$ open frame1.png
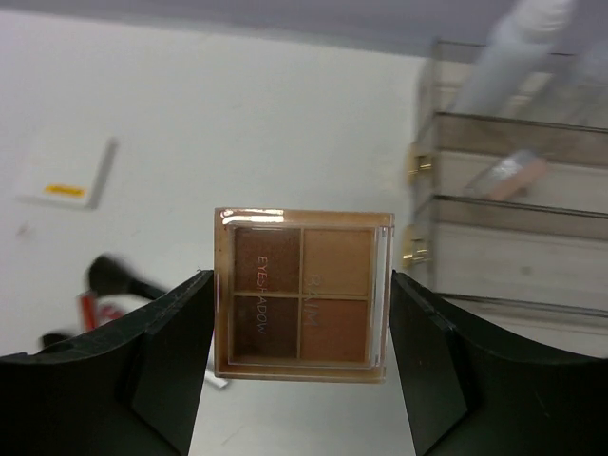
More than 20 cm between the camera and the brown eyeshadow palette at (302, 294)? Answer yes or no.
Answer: No
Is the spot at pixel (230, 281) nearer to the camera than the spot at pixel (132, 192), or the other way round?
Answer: The spot at pixel (230, 281)
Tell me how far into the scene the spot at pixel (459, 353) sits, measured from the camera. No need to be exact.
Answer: 7 cm
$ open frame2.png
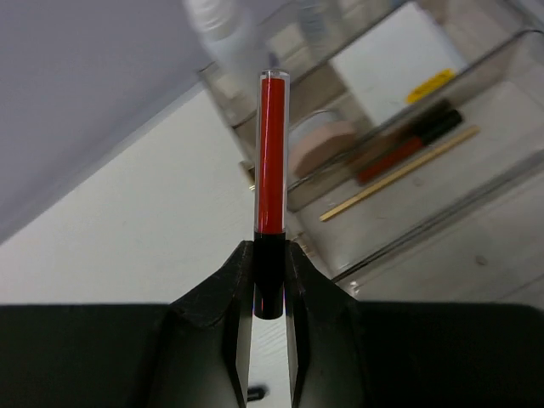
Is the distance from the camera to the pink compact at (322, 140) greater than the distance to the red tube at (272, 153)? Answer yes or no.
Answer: Yes
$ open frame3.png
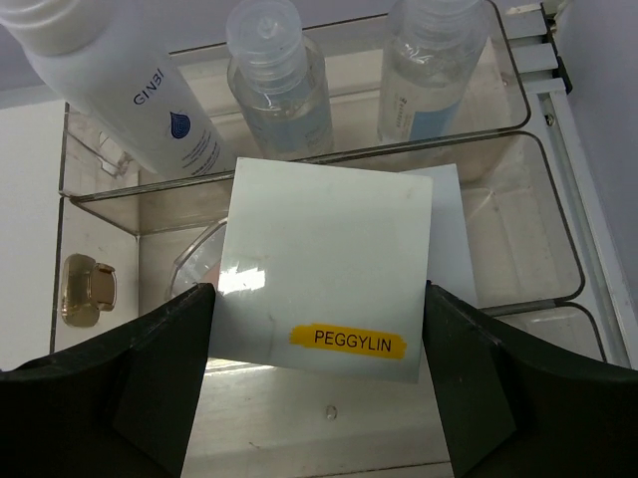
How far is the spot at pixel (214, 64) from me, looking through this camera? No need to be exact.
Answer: 28 cm
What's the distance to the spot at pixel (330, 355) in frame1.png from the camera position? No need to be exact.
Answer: 15 cm
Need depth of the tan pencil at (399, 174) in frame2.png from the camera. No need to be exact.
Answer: 30 cm
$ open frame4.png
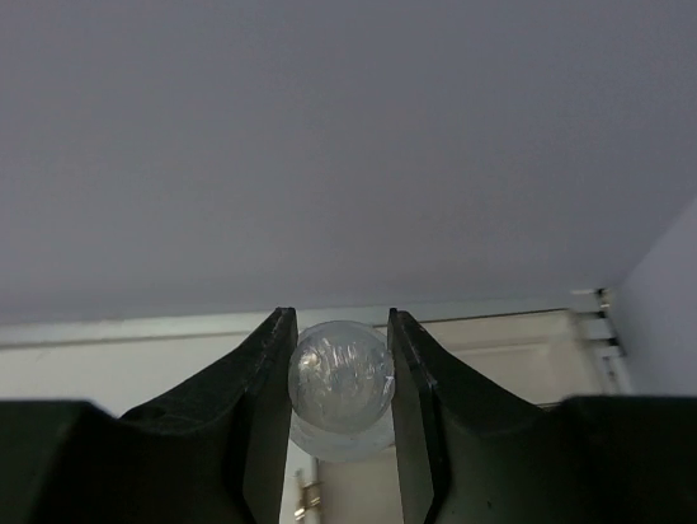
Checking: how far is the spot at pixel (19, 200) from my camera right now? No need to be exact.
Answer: 34 cm
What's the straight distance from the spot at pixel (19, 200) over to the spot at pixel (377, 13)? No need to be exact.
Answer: 27 cm
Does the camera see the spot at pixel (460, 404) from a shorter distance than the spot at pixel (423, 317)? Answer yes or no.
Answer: Yes
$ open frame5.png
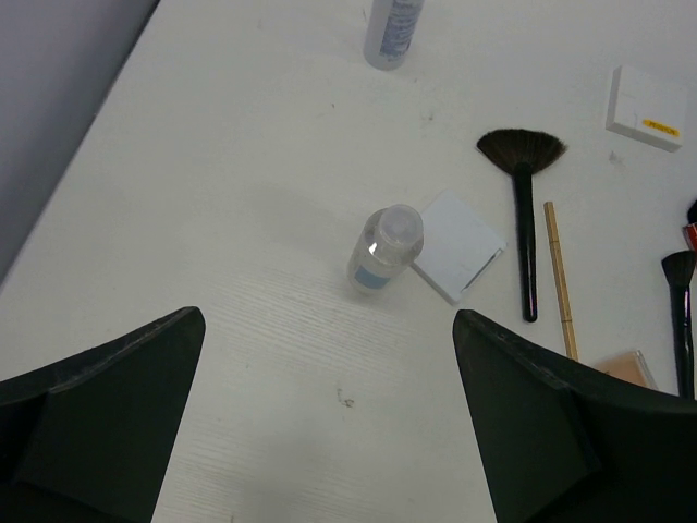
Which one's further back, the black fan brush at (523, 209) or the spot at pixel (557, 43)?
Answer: The spot at pixel (557, 43)
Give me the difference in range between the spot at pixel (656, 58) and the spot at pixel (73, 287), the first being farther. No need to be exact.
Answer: 13 cm
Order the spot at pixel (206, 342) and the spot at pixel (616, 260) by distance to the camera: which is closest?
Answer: The spot at pixel (206, 342)
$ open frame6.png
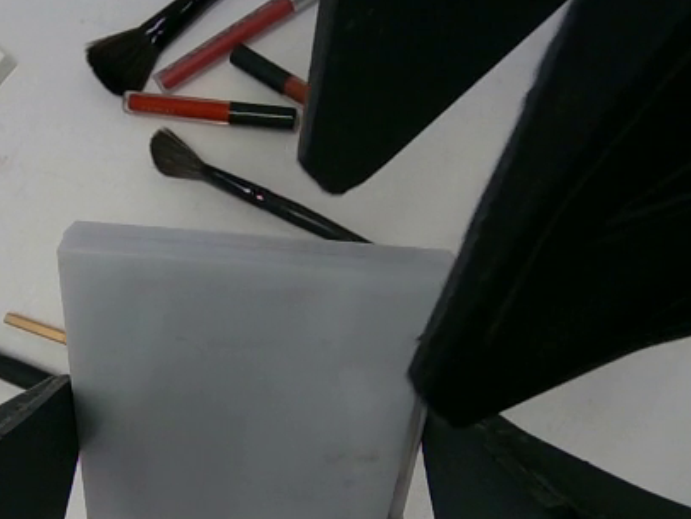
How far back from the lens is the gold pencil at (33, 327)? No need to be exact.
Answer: 36 cm
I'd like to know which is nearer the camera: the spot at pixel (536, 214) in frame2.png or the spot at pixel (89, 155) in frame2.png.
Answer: The spot at pixel (536, 214) in frame2.png
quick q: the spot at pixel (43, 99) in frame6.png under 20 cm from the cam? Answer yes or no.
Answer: No
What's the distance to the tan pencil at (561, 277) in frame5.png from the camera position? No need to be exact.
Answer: 38 cm
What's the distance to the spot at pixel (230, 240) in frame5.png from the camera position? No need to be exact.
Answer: 36 cm
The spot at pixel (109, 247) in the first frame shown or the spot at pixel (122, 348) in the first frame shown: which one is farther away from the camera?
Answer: The spot at pixel (109, 247) in the first frame shown
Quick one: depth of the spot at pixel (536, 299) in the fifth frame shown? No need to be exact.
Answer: 37 cm
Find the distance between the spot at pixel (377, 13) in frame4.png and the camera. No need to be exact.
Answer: 25 cm
